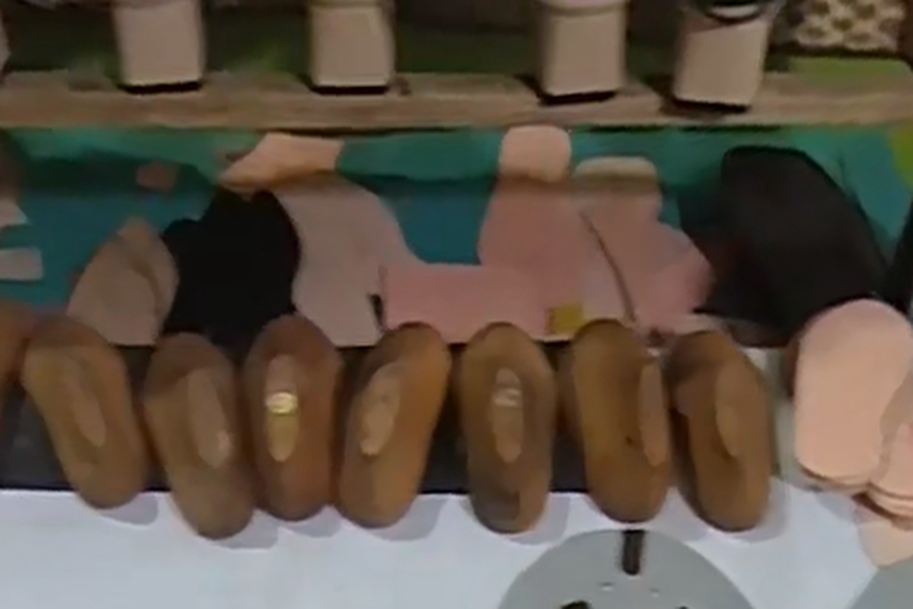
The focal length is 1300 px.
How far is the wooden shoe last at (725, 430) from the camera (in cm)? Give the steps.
Endpoints: (705, 331), (747, 529)
True span ≈ 10.4 cm
Apparent span = √((747 − 705)² + (529 − 331)²) = 202 px
Distance from the camera = focal length × true span / apparent span = 1300 × 10.4 / 202 = 66.9 cm
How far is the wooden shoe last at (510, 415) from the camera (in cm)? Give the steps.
Endpoints: (496, 324), (525, 530)
True span ≈ 10.7 cm
Apparent span = √((525 − 496)² + (530 − 324)²) = 208 px
Distance from the camera = focal length × true span / apparent span = 1300 × 10.7 / 208 = 66.9 cm
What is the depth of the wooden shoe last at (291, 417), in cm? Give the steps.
Endpoints: (296, 314), (279, 518)
True span ≈ 10.7 cm
Apparent span = √((296 − 279)² + (518 − 314)²) = 205 px
Distance from the camera = focal length × true span / apparent span = 1300 × 10.7 / 205 = 67.9 cm
